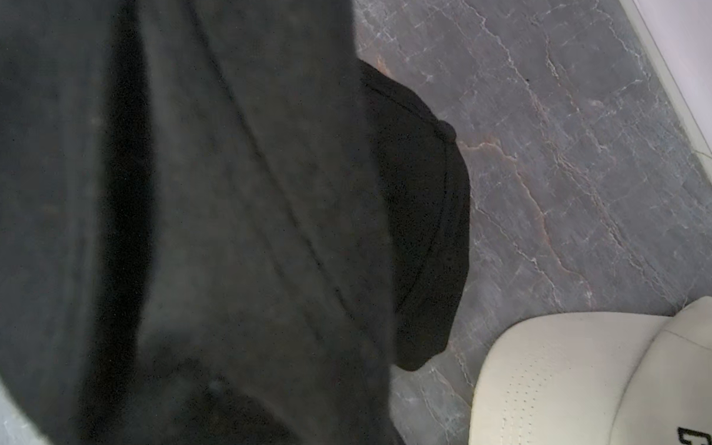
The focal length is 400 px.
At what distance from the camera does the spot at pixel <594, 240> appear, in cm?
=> The spot at pixel <594, 240> sits about 26.4 cm away.
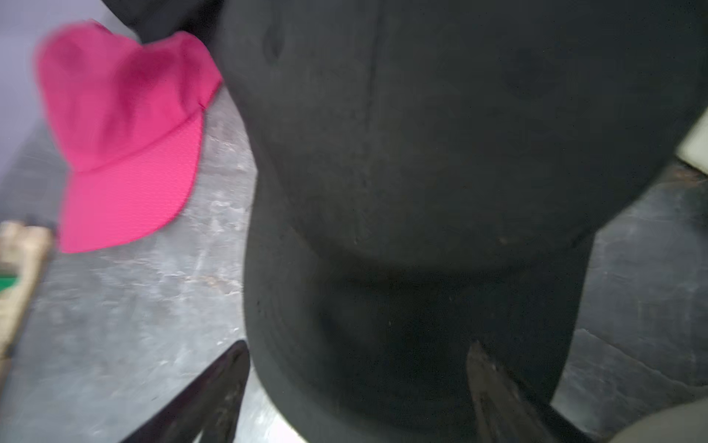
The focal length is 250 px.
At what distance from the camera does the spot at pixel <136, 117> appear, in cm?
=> The spot at pixel <136, 117> sits about 22.2 cm away.
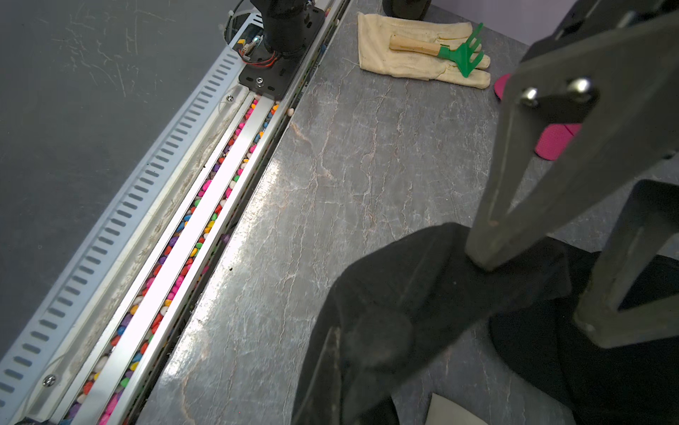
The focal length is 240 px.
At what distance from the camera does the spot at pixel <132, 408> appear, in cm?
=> The spot at pixel <132, 408> sits about 24.0 cm away.
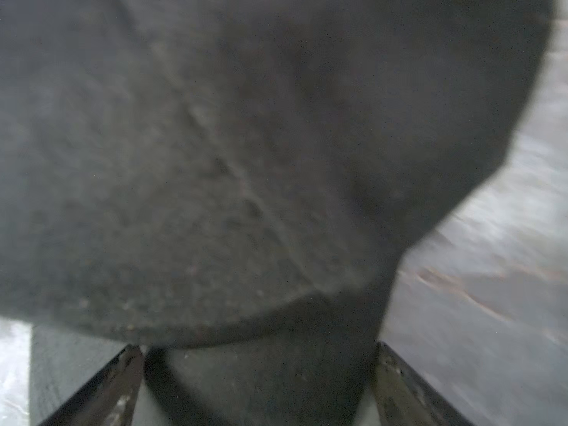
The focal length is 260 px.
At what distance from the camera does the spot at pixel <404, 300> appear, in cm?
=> The spot at pixel <404, 300> sits about 10.5 cm away.
